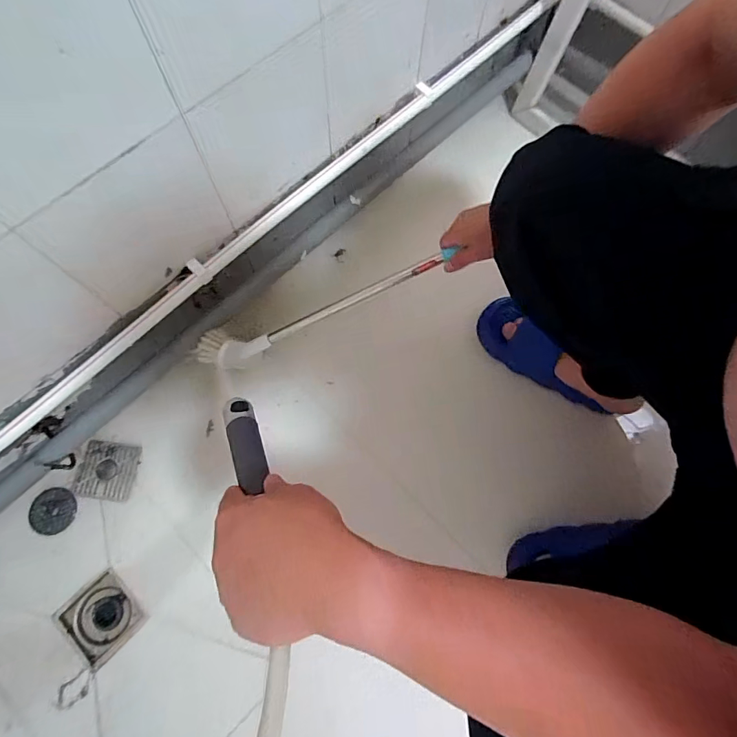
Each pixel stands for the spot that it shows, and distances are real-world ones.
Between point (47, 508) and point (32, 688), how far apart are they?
0.250 meters

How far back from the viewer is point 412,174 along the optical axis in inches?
31.92

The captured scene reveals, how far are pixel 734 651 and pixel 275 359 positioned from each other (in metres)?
0.658

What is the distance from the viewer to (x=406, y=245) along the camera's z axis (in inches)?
33.19

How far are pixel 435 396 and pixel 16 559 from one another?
2.450ft

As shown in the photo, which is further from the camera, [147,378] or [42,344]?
[147,378]

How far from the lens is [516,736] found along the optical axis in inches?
8.82

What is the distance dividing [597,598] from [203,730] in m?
0.638

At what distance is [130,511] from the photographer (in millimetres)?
686

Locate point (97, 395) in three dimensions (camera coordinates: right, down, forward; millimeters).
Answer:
(-422, 43, 663)

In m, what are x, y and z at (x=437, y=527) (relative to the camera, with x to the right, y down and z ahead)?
(0.112, 0.259, 0.690)

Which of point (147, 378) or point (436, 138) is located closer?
point (147, 378)

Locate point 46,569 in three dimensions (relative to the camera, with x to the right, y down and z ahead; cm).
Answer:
(-52.1, 32.6, 68.7)

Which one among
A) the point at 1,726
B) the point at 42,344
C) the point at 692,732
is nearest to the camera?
the point at 692,732

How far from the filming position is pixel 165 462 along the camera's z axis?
71.3 centimetres

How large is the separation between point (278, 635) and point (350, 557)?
2.80 inches

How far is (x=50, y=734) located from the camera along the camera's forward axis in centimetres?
59.5

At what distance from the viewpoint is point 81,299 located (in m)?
0.525

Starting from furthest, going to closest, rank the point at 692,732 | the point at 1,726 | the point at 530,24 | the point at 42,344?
the point at 530,24, the point at 1,726, the point at 42,344, the point at 692,732

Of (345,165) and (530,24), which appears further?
(530,24)

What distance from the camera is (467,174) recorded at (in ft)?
2.781

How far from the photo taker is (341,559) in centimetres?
24.3

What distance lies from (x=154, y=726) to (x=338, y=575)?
613 mm
